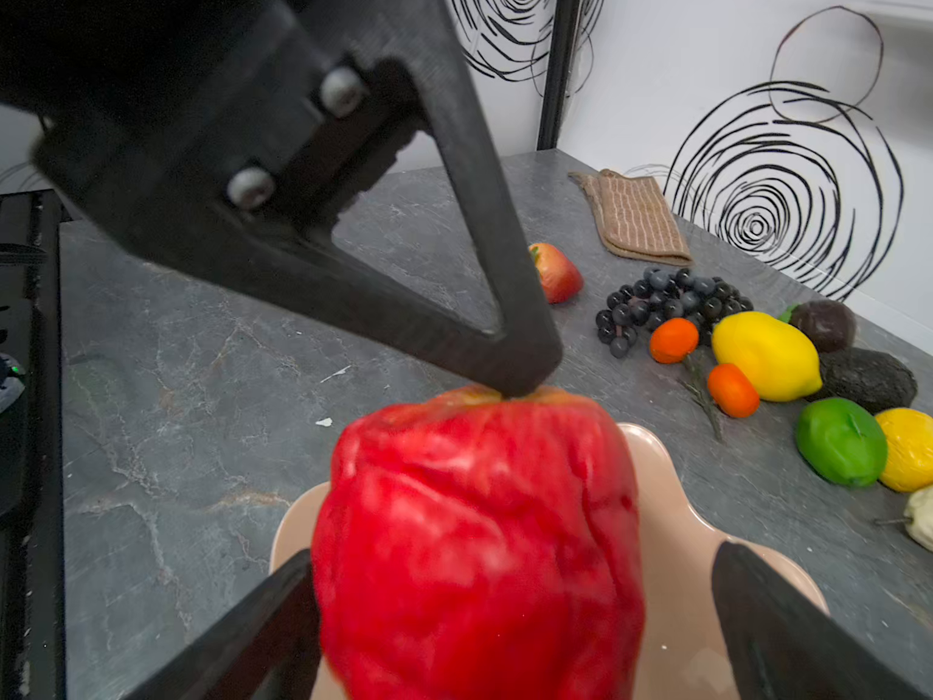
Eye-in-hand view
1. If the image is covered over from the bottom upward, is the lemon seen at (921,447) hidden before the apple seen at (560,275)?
Yes.
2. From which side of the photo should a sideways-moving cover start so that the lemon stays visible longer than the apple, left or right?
Left.
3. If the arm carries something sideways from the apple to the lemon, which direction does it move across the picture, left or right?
Right.
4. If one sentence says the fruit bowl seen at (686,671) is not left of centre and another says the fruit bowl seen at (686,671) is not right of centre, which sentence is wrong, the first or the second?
The second.
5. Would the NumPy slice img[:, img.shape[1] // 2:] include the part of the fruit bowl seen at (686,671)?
Yes.
